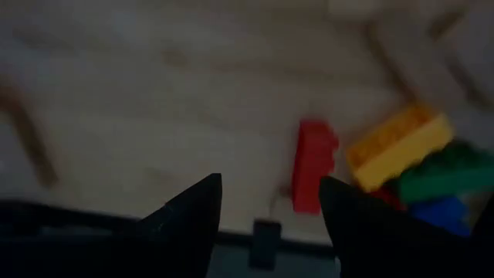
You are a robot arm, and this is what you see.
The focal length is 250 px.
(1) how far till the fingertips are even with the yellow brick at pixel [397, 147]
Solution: 5.3 centimeters
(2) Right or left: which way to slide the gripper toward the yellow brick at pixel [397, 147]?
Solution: right
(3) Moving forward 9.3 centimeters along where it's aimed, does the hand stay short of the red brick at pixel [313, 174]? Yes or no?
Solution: no
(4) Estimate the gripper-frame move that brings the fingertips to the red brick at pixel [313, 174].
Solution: right 3.4 centimeters, down 2.7 centimeters, forward 5.8 centimeters
